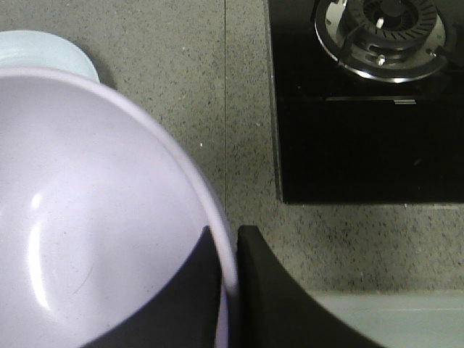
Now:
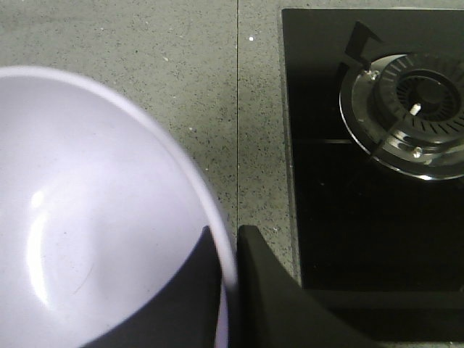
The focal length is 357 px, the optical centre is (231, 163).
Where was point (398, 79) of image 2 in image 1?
[364, 1]
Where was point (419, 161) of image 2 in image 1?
[382, 67]
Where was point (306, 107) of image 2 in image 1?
[285, 29]
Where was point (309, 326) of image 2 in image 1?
on the gripper
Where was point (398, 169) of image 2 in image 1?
[363, 73]
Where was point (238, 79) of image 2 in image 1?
[225, 9]
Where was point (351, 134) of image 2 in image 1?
[326, 49]
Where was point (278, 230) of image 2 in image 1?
[260, 124]
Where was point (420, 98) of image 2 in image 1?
[383, 13]
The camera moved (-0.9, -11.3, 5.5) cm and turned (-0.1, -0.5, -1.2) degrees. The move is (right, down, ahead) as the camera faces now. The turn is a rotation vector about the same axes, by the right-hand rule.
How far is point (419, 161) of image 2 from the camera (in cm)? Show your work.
Same point in image 1: (382, 67)
Lens distortion: small
Without the rotation = (382, 67) rotated by (0.1, 0.5, 1.2) degrees = (388, 69)
Shift in y = 69 − 161 = -92 px
Pixels from centre = 69 − 163 = -94 px
Depth = (focal length × move down − pixels from centre × move ahead) / shift = (357 × (-11.3) − (-94) × 5.5) / (-92) = (-4034.1 − (-517)) / (-92) = -3517.1 / (-92) = 38.2 cm
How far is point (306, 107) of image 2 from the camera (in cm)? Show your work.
Same point in image 1: (285, 29)
Lens distortion: small
Without the rotation = (285, 29) rotated by (0.1, 0.5, 1.2) degrees = (291, 29)
Shift in y = 29 − 107 = -78 px
Pixels from centre = 29 − 163 = -134 px
Depth = (focal length × move down − pixels from centre × move ahead) / shift = (357 × (-11.3) − (-134) × 5.5) / (-78) = (-4034.1 − (-737)) / (-78) = -3297.1 / (-78) = 42.3 cm
